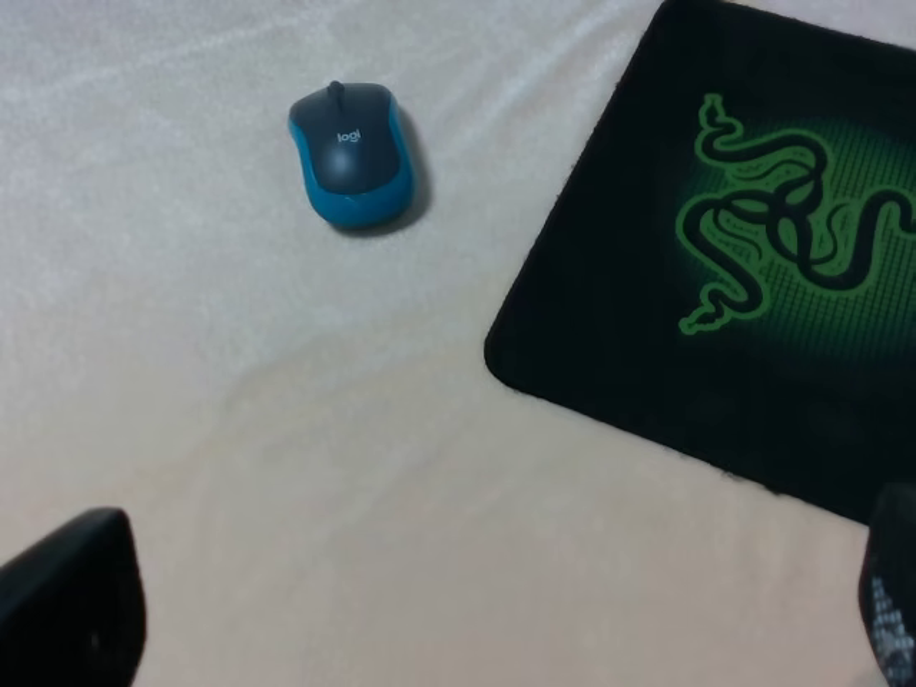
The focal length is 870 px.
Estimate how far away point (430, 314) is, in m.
0.40
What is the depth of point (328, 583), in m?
0.34
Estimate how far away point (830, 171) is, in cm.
43.2
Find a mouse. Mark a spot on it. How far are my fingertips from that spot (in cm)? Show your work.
Where the fingertips would meet: at (489, 560), depth ≈ 12.4 cm
Mouse: at (345, 128), depth ≈ 41.8 cm
Ahead = object depth − fingertip depth = 41.8 − 12.4 = 29.4 cm
Right of the fingertips ≈ -6.1 cm
Down from the fingertips ≈ -13.6 cm
Total distance = √(ahead² + right² + down²) = √(29.4² + (-6.1)² + (-13.6)²) = 33.0 cm
